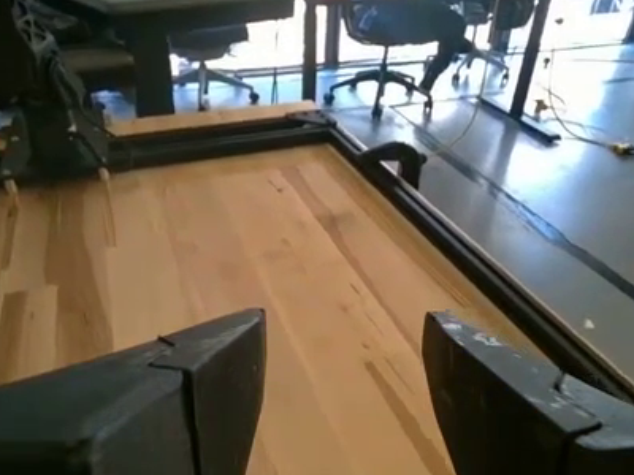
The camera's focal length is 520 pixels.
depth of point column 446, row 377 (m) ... 0.09
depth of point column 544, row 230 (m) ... 2.22
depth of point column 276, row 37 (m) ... 3.43
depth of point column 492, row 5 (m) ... 2.56
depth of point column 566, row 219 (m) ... 2.30
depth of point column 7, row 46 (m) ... 0.53
